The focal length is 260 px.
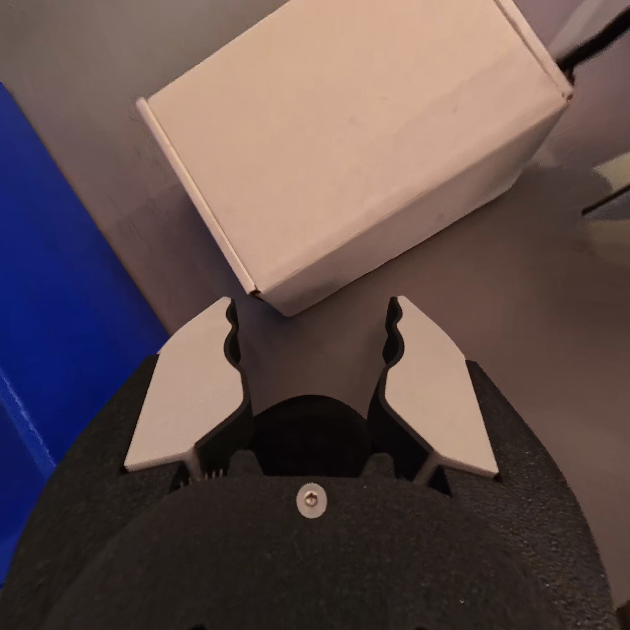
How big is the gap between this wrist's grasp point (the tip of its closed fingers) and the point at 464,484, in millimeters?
104

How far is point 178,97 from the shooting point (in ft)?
0.389

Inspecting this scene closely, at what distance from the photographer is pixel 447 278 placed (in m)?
0.159

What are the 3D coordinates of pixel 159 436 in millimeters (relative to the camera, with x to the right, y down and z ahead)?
(-37, 29, 63)

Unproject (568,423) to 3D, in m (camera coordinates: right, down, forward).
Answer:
(0.144, 0.062, 0.150)

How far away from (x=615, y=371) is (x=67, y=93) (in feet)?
1.278

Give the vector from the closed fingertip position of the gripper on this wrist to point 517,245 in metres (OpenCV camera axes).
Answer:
(0.121, -0.032, 0.012)

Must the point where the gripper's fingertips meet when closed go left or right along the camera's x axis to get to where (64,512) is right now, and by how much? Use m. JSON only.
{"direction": "left", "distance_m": 0.046}

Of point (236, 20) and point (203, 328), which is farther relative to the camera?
point (236, 20)

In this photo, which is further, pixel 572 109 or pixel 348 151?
pixel 572 109

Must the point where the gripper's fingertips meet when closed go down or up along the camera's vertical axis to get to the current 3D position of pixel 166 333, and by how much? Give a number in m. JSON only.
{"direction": "down", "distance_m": 0.020}

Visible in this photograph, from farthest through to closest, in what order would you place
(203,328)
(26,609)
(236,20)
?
(236,20)
(203,328)
(26,609)

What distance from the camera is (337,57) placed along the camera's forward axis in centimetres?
11.2

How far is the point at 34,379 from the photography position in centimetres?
7.3

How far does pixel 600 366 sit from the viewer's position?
14.9cm

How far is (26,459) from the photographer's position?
6.73 inches

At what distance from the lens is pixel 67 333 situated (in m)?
0.093

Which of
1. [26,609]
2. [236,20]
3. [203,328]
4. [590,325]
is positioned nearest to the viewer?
[26,609]

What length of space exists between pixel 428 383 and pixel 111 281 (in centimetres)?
16.4

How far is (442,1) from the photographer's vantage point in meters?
0.109

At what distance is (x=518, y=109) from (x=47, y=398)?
190mm

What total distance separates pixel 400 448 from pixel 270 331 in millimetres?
113

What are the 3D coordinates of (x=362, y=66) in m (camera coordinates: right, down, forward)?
(0.020, -0.104, 0.111)

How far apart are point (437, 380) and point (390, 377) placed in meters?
0.014

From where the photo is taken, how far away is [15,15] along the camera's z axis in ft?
0.620

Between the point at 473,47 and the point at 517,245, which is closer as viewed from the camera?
the point at 473,47

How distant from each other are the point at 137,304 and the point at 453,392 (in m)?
0.168
